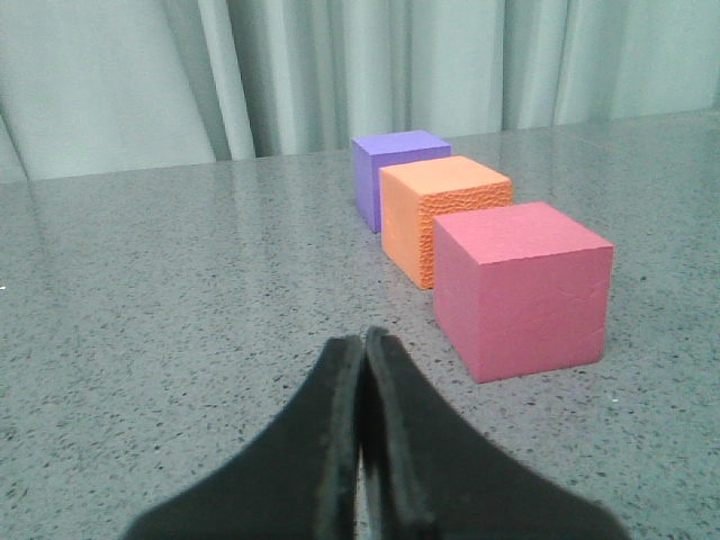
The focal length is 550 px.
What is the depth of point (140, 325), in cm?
31.1
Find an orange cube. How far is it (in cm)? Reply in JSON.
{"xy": [421, 190], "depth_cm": 31.2}
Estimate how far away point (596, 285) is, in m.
0.24
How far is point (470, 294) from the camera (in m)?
0.24
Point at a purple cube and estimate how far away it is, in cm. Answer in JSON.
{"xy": [394, 149], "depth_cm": 40.3}
